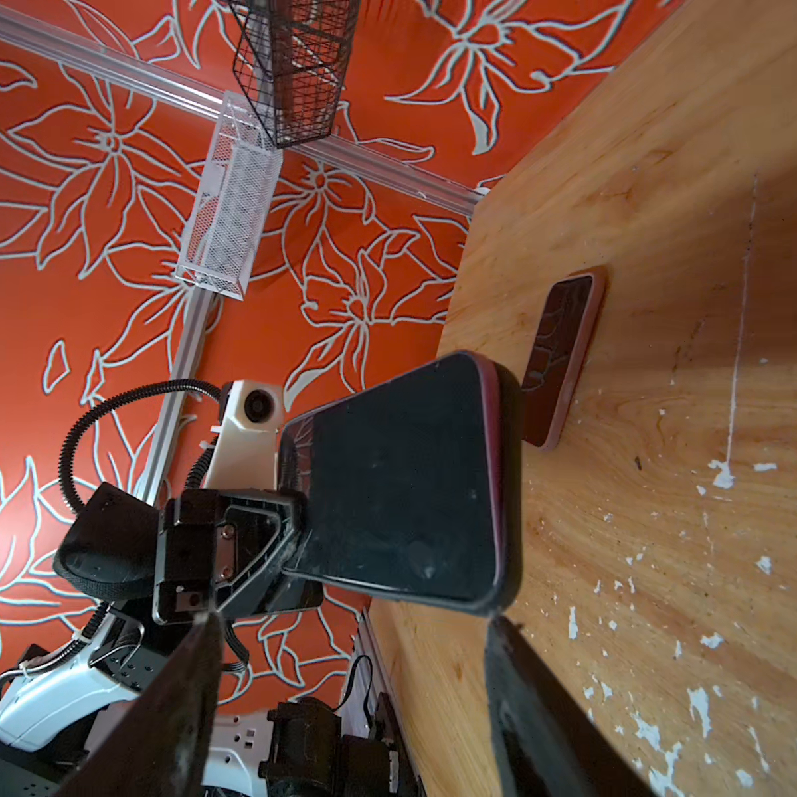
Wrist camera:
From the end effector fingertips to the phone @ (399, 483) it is 65 mm.
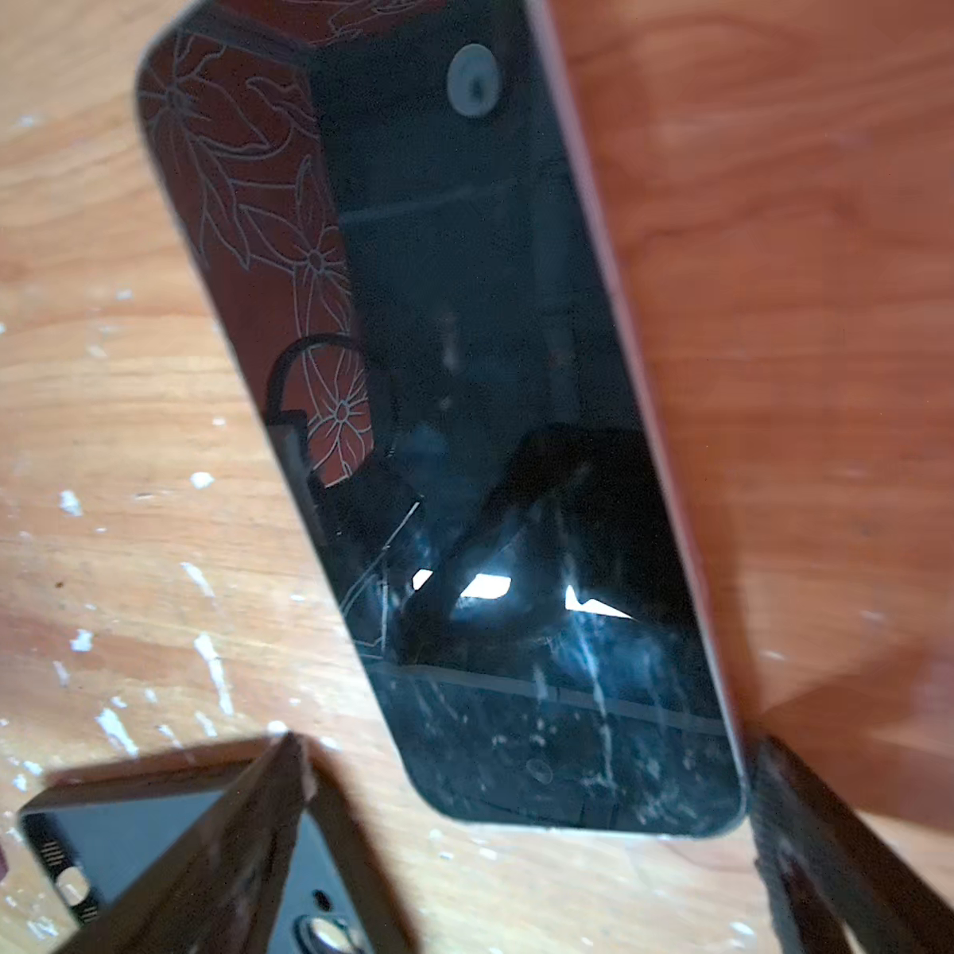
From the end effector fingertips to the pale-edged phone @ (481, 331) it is 71 mm.
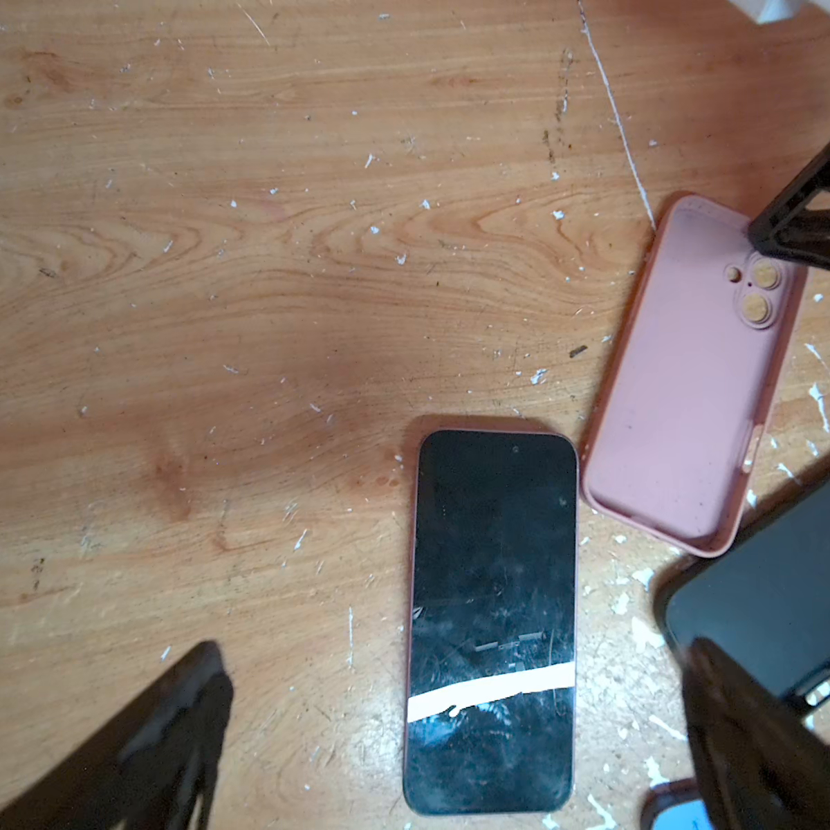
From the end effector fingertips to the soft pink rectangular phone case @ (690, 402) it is 183 mm.
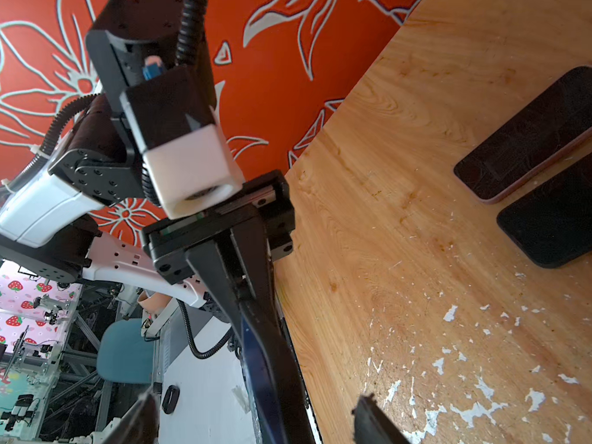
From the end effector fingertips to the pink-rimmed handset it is 420 mm.
